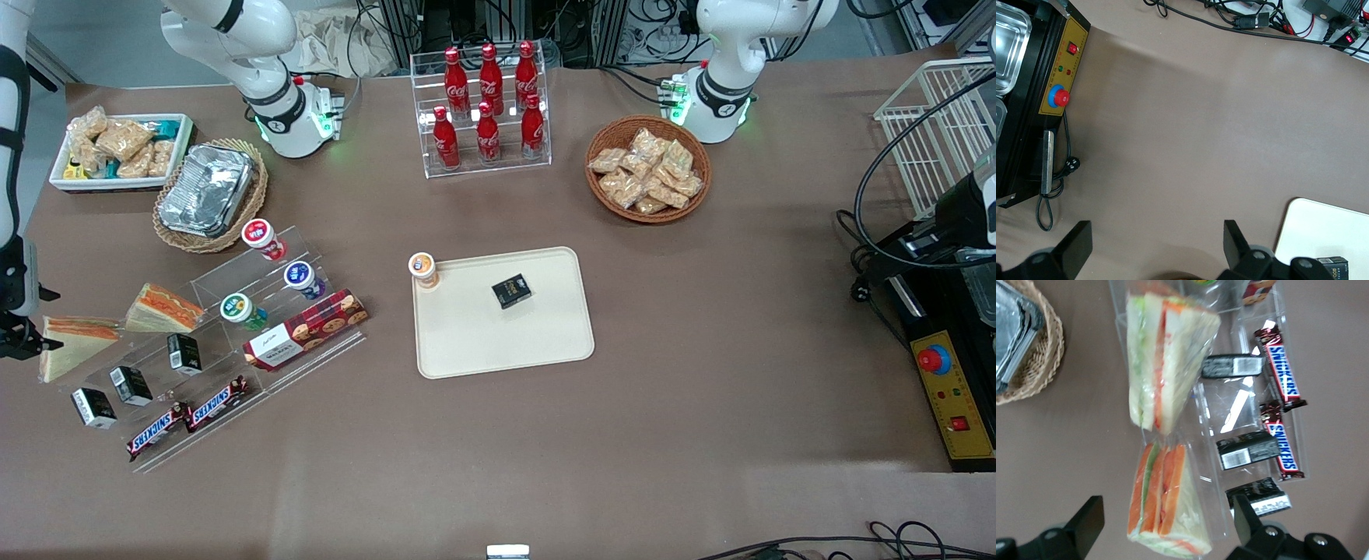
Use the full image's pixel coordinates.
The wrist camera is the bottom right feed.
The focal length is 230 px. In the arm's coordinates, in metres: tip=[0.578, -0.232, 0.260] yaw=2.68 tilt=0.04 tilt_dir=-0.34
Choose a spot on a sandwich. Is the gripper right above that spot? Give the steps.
Sandwich: at (1162, 504)
Spot straight below the gripper: (1178, 465)
Error right in the image ≈ -0.010 m
Error up in the image ≈ -0.022 m
Image right, in the arm's axes = (cos(yaw), sin(yaw)) = (cos(2.68), sin(2.68)) = (-0.895, 0.445)
Image up, in the arm's axes = (-sin(yaw), cos(yaw)) = (-0.445, -0.895)
Move = error right * image right + error up * image up = -0.010 * (-0.895, 0.445) + (-0.022) * (-0.445, -0.895) = (0.019, 0.015) m
New position = tip + move = (0.578, -0.232) + (0.019, 0.015) = (0.597, -0.217) m
Distance to move = sqrt(0.019^2 + 0.015^2) = 0.024 m
Lined up (within 0.02 m)? 0.024 >= 0.02, so no
